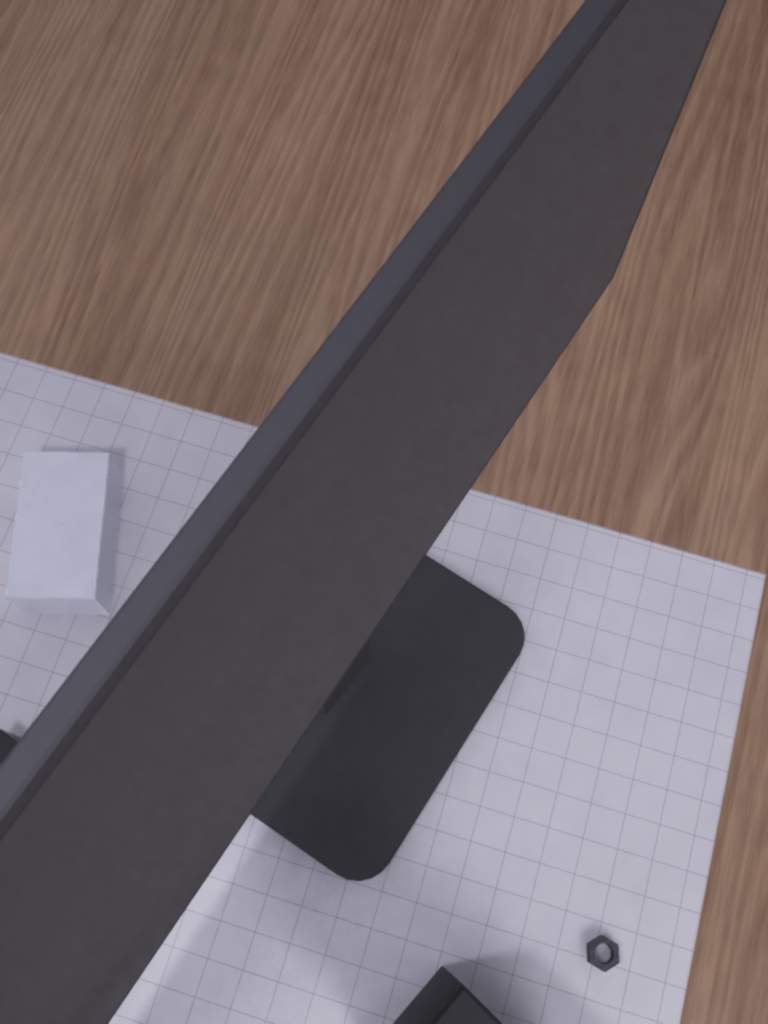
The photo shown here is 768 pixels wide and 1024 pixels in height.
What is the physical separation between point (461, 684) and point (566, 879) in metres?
0.147

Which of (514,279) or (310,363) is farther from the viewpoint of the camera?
(514,279)

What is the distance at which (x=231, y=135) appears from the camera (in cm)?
168.5

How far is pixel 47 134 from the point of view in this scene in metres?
1.679

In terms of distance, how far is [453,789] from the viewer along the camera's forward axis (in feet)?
2.446

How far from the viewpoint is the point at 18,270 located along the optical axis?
1.598 m

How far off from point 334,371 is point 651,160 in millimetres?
366

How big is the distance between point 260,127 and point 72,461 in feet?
3.544

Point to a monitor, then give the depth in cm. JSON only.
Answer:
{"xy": [336, 550], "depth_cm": 40.6}

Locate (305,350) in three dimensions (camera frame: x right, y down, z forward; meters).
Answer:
(-0.113, -0.233, 1.564)

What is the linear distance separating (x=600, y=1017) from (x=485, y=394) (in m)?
0.435

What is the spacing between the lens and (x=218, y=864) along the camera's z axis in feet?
2.383

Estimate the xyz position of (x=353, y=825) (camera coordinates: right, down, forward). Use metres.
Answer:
(-0.021, 0.211, 0.727)

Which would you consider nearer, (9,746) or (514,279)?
(514,279)

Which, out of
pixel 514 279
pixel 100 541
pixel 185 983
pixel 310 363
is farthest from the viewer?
pixel 100 541

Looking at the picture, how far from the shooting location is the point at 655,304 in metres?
1.600

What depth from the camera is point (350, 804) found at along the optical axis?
0.731 meters

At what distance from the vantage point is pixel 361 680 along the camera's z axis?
2.491 ft
